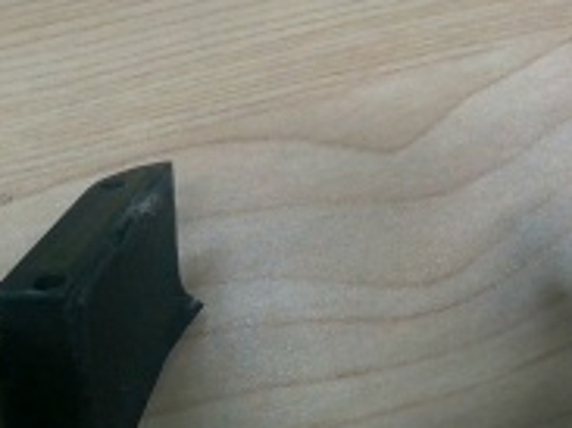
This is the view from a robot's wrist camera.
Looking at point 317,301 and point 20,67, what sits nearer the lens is point 317,301.
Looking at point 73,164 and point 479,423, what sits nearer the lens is point 479,423.
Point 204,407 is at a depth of 0.100 m.
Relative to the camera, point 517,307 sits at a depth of 0.104 m.
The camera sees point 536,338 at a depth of 0.101 m.
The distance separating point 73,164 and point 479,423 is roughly 0.078 m.
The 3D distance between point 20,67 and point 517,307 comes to 0.099 m.
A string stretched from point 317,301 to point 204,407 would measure 0.023 m.
